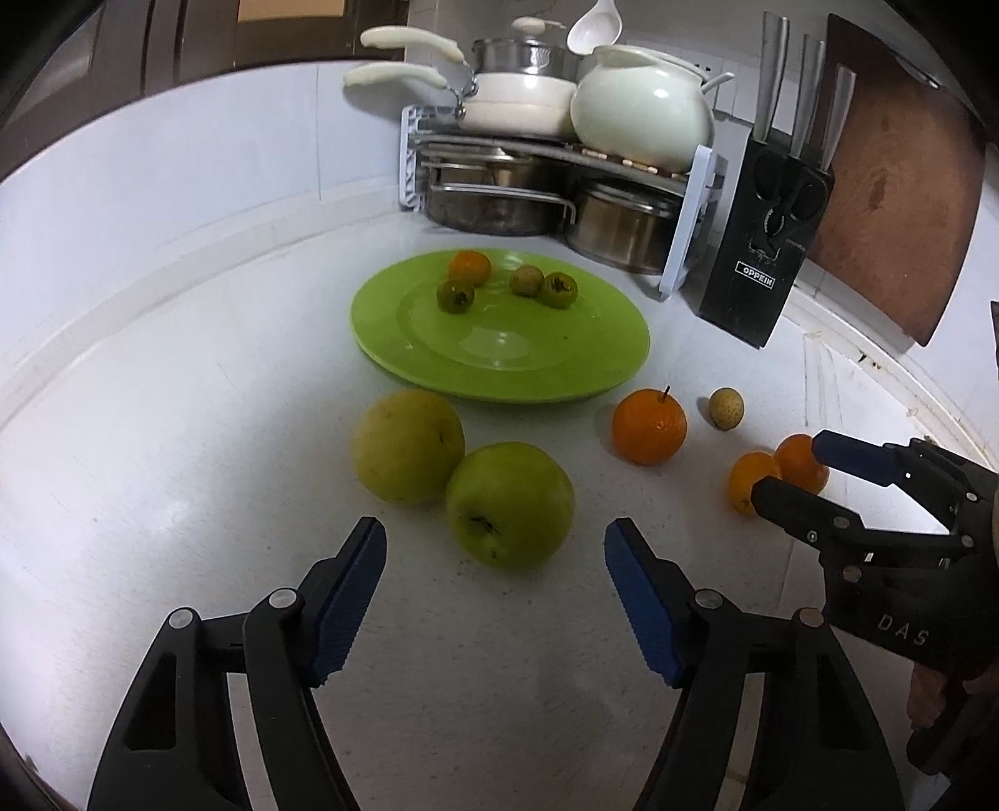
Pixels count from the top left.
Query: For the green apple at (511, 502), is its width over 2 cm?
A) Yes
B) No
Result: A)
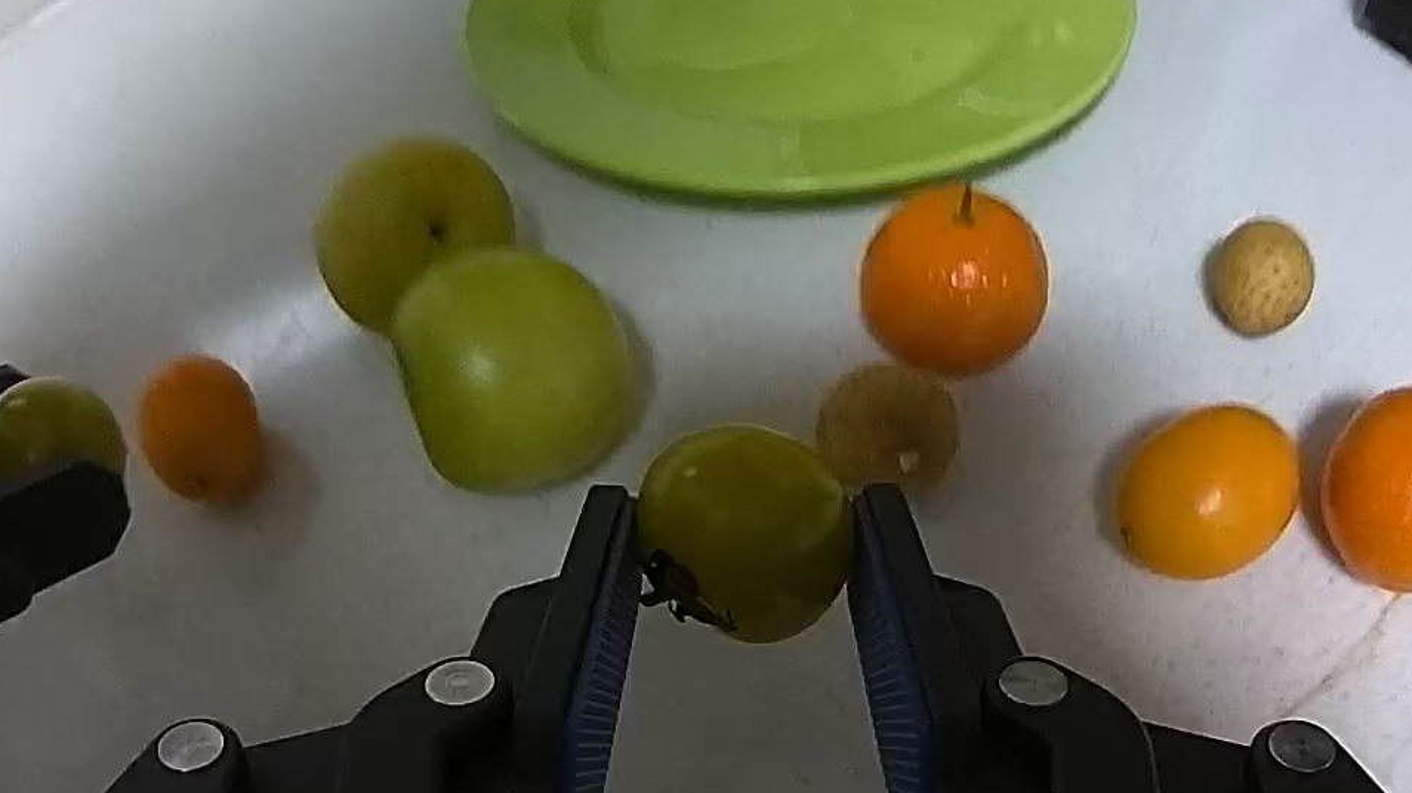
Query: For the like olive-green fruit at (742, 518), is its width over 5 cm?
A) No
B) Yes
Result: A)
